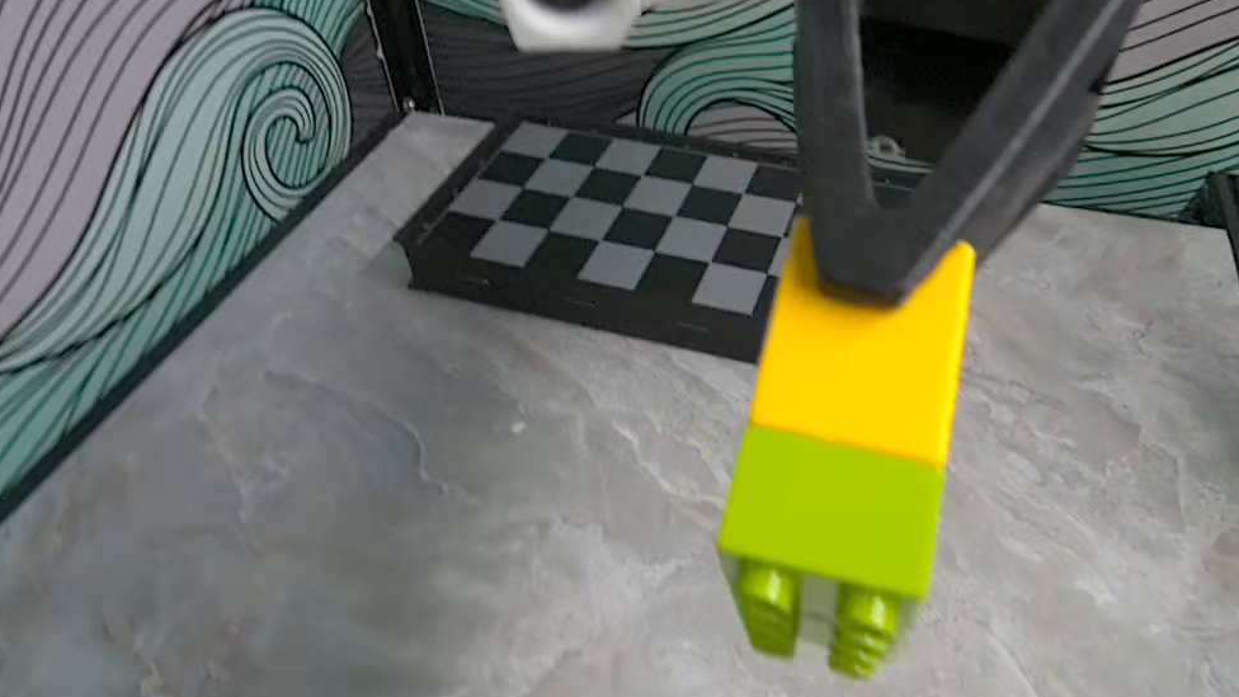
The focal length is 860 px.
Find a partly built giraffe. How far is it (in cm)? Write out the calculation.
Position in the image: (852, 413)
Edges: (746, 433), (946, 466)
Size in the image = sqrt((946 - 746)^2 + (466 - 433)^2) = 203 px
Actual size ≈ 3.3 cm
Depth = focal length * actual size / size in the image = 860 * 3.3 / 203 = 14.0 cm
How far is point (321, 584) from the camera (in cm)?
45.0
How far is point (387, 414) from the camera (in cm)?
53.0
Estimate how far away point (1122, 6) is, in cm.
15.3
